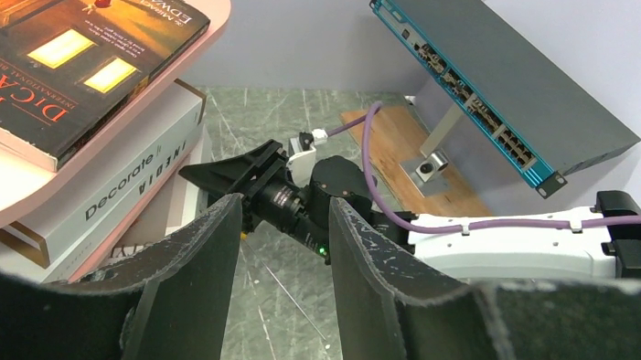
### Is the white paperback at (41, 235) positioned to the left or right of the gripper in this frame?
Left.

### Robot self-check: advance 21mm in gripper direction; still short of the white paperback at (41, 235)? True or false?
True.

